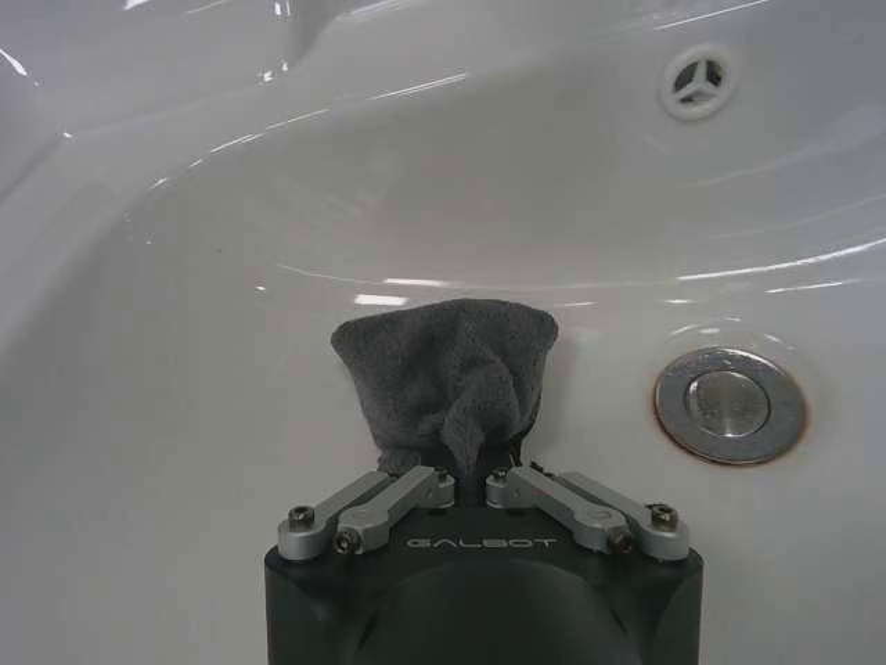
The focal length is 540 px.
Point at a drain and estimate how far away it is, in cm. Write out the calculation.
Pixel: (728, 405)
Opposite edges: (730, 349), (730, 463)
Span in pixels = 463 − 349 = 114 px
Actual span ≈ 5.1 cm
Distance = focal length × actual span / span in pixels = 540 × 5.1 / 114 = 24.2 cm
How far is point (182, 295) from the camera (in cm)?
26.1
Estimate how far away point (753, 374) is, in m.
0.231
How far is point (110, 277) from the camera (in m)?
0.247
